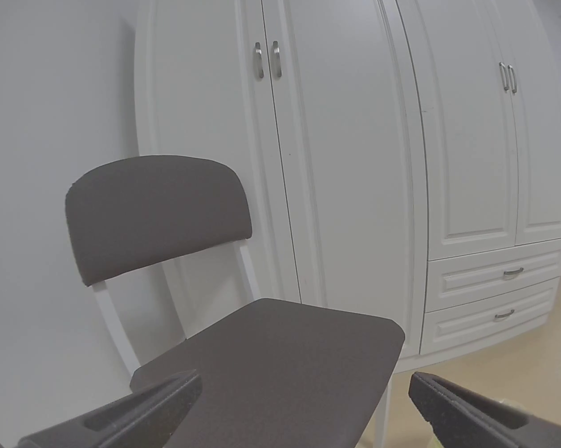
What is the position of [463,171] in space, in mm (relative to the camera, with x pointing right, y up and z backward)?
(539, 180, -569)

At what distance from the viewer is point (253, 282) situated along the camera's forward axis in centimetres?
58.8

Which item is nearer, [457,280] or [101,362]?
[101,362]

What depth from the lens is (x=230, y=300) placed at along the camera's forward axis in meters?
0.65

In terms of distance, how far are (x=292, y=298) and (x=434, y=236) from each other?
46.8 cm

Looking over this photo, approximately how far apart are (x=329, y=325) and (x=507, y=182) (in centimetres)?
76.7

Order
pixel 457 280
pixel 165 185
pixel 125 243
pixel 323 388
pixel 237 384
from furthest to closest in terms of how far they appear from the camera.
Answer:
pixel 457 280
pixel 165 185
pixel 125 243
pixel 237 384
pixel 323 388

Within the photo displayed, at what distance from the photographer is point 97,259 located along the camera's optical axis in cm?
32.3

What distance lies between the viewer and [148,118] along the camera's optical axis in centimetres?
60.1

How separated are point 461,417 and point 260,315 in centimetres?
47.5

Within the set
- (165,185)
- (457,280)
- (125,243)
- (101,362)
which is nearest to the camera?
(125,243)

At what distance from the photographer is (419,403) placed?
0.198 ft

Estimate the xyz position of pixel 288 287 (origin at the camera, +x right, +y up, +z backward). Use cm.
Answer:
(2.1, -18.0, -64.3)

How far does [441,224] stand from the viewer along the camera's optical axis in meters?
0.59

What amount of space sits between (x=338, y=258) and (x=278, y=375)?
0.40 meters

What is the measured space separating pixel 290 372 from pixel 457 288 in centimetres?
66.7

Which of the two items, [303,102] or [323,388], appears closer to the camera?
[323,388]

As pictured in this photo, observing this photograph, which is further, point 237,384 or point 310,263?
point 310,263

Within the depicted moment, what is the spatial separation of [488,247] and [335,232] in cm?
54.7

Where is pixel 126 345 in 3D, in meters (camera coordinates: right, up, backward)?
(-0.288, -0.207, -0.343)

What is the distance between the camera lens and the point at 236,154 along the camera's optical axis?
0.60 m

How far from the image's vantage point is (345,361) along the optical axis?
0.29 m

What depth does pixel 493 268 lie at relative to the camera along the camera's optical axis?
0.59 metres
